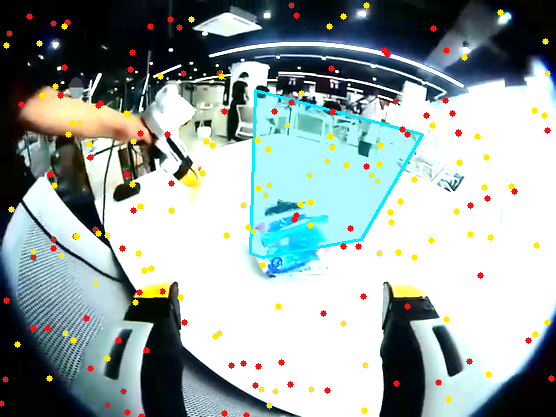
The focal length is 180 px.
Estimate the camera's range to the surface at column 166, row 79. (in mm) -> 4293 millimetres.
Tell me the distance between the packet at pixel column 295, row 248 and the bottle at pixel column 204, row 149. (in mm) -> 304 millimetres.
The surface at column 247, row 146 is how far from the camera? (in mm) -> 890 millimetres.
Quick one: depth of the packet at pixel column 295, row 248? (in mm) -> 292 millimetres.
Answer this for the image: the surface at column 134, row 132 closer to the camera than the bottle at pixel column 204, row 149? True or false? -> True.
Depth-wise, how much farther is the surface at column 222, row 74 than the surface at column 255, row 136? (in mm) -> 1988 millimetres.
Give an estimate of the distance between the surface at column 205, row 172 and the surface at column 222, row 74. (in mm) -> 6175 millimetres.
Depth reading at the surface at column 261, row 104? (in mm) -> 2509 millimetres.
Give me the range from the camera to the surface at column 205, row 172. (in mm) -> 411 millimetres.
